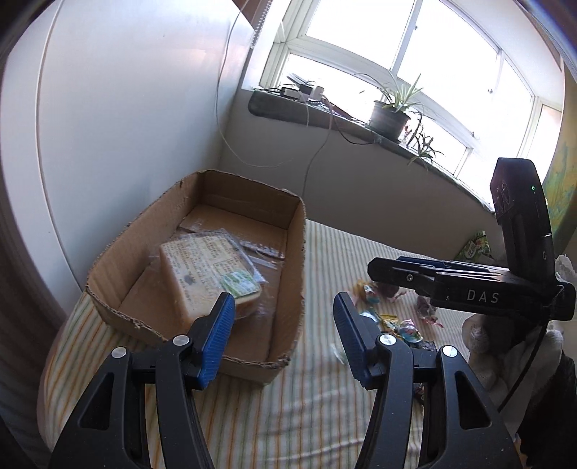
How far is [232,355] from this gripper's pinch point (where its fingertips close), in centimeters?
9.1

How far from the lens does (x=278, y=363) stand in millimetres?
125

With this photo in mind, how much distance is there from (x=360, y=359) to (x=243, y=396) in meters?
0.13

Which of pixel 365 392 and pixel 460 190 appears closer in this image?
pixel 365 392

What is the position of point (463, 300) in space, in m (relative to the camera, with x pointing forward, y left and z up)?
(0.085, -0.094, -0.032)

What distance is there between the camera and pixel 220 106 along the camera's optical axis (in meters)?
0.48

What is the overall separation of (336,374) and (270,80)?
4.558 feet

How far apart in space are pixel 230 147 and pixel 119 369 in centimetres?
70.0

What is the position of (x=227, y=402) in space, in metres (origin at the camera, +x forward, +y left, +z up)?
(0.140, 0.046, -0.132)

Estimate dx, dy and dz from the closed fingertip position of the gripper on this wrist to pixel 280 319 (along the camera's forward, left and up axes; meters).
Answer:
(0.071, 0.003, -0.041)

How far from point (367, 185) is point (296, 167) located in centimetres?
24.8

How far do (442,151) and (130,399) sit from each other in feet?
6.32

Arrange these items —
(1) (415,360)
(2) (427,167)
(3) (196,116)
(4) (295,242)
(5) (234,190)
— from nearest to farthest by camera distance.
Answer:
(1) (415,360), (4) (295,242), (5) (234,190), (3) (196,116), (2) (427,167)

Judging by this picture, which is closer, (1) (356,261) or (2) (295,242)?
(2) (295,242)

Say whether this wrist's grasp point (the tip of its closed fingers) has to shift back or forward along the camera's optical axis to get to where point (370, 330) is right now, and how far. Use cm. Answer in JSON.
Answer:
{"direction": "back", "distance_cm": 4.9}

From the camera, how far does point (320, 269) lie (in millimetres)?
311

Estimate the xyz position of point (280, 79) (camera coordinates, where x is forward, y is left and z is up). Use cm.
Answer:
(107.7, 2.2, 95.3)

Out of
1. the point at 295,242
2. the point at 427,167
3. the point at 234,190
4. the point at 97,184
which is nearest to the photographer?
the point at 97,184

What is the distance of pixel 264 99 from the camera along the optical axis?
56.4cm

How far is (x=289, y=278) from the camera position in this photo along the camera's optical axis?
0.771ft

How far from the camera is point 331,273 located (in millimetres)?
311

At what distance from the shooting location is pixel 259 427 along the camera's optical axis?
12.8cm

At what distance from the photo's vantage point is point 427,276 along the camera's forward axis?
0.386 ft

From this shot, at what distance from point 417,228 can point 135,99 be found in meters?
0.96

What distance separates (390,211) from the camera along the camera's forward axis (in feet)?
2.48

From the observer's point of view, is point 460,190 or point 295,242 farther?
point 460,190

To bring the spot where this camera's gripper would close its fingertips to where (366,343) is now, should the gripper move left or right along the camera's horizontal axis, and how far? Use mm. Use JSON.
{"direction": "right", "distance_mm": 31}
